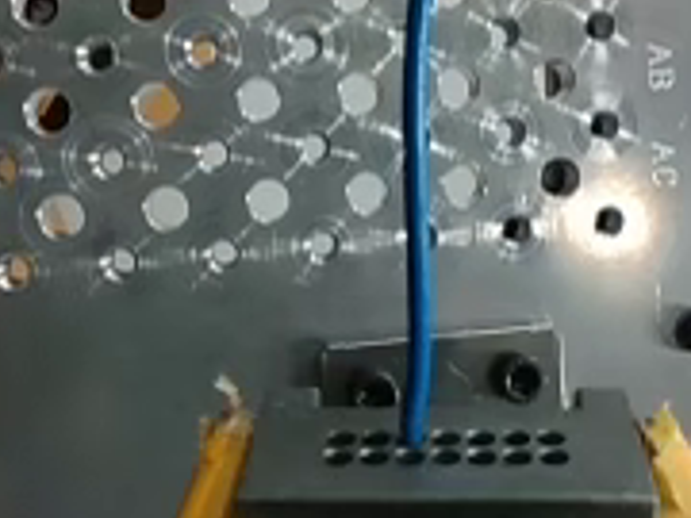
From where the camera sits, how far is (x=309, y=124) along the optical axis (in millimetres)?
232

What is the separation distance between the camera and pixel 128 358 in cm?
23.3

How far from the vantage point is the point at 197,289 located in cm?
23.3

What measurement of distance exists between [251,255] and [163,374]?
0.03 meters

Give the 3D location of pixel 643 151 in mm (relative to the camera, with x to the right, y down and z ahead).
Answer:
(62, -22, 238)

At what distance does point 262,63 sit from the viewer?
9.06 inches

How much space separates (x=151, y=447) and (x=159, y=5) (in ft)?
0.29

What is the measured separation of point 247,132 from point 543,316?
0.235ft

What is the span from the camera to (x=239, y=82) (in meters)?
0.23

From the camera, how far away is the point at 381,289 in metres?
0.24

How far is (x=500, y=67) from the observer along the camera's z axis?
0.23 metres

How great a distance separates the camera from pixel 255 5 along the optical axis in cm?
23.0

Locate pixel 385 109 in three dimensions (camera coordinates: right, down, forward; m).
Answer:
(0.008, -0.030, 0.233)

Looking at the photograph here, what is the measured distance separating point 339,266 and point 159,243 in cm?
3.6
